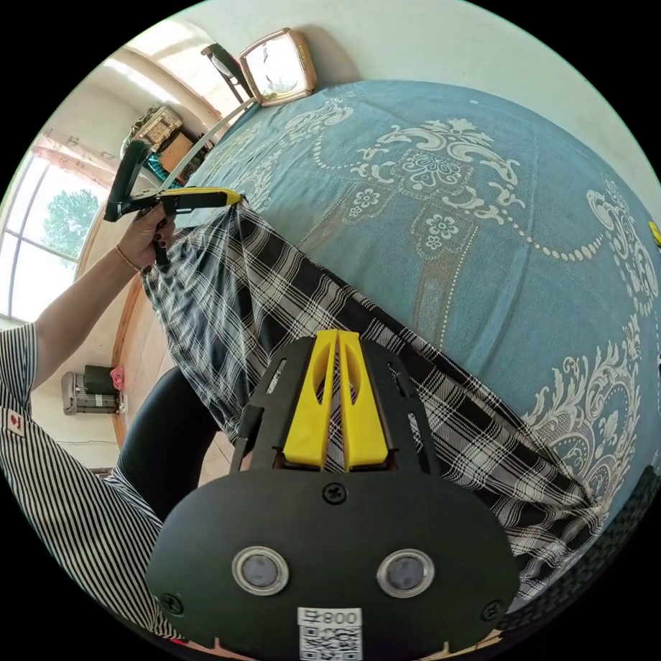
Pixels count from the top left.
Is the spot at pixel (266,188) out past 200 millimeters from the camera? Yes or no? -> Yes.
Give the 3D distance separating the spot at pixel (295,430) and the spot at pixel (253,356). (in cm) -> Approx. 21.5 centimeters.
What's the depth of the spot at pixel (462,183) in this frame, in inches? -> Approx. 8.1 inches.
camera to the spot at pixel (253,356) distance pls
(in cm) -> Approx. 26.0 centimeters.
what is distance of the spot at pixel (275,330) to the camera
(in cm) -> Approx. 25.0 centimeters.
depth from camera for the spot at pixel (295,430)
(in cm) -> Approx. 6.4 centimeters.
